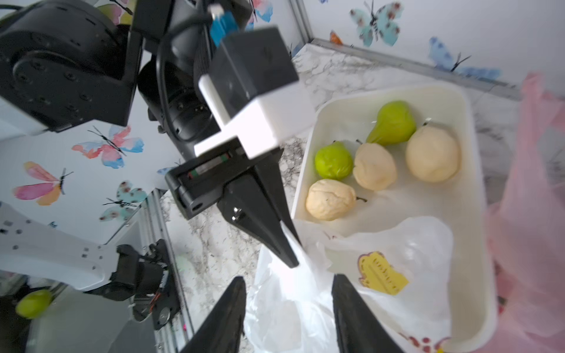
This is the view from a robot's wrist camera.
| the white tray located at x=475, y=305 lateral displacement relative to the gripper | 21.3 centimeters right |
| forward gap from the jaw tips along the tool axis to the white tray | 7.6 centimeters |
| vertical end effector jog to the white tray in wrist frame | 13.2 centimeters down |
